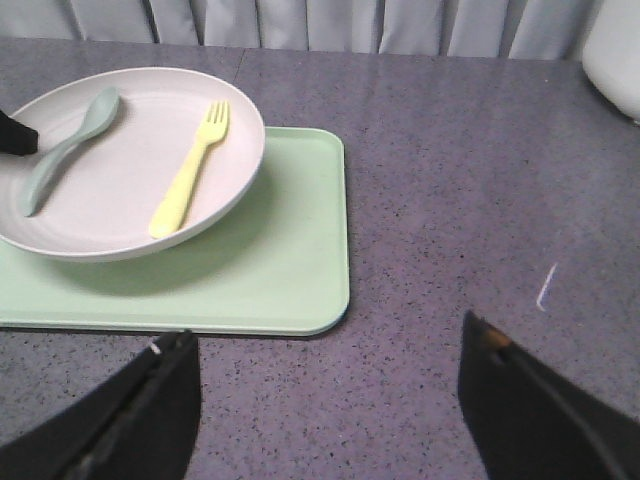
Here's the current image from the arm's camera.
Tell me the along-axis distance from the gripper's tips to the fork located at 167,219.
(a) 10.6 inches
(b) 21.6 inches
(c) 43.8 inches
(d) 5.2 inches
(a) 10.6 inches

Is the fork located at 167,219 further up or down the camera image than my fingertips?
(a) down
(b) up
(b) up

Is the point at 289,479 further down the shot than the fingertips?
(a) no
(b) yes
(b) yes

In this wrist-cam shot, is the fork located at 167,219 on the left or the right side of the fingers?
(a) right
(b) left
(b) left

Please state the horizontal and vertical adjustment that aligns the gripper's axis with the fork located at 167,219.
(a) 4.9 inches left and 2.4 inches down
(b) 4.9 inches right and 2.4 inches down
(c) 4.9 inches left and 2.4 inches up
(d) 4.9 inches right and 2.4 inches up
(a) 4.9 inches left and 2.4 inches down

